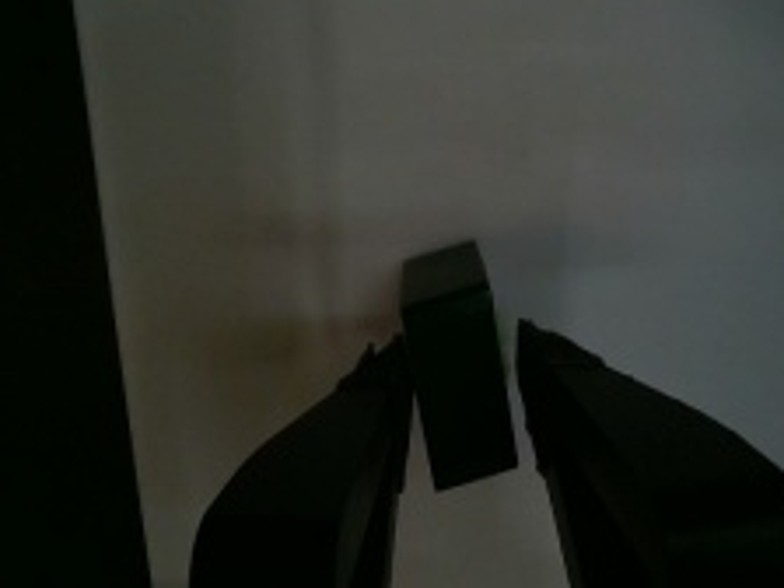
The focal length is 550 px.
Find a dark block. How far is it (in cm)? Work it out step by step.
Position in the image: (456, 372)
Opposite edges: (409, 373), (502, 357)
Apparent size = √((502 − 409)² + (373 − 357)²) = 94 px
Actual size ≈ 2.1 cm
Depth = focal length × actual size ÷ apparent size = 550 × 2.1 ÷ 94 = 12.3 cm
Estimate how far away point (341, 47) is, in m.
0.14
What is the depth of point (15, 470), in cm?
17.0
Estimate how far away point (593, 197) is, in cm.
15.6
